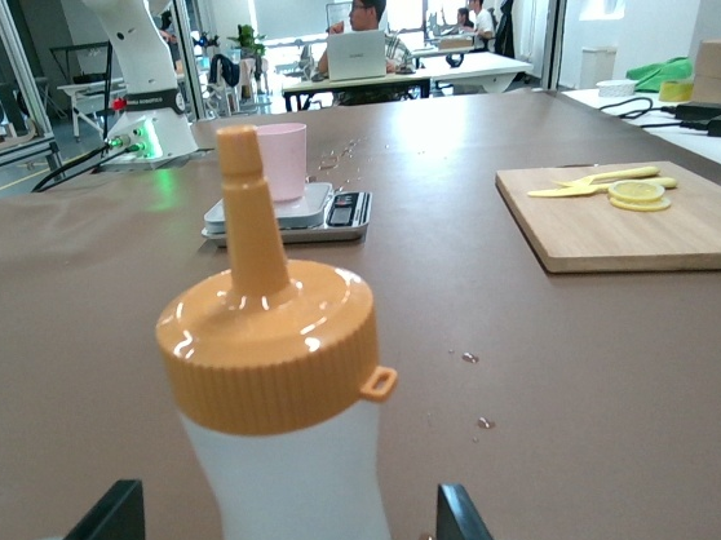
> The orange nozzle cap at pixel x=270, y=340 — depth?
10.3cm
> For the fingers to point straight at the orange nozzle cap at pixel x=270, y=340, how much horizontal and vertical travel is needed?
0.1cm to the left and 6.1cm up
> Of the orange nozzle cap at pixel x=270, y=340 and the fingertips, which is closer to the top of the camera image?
the orange nozzle cap at pixel x=270, y=340
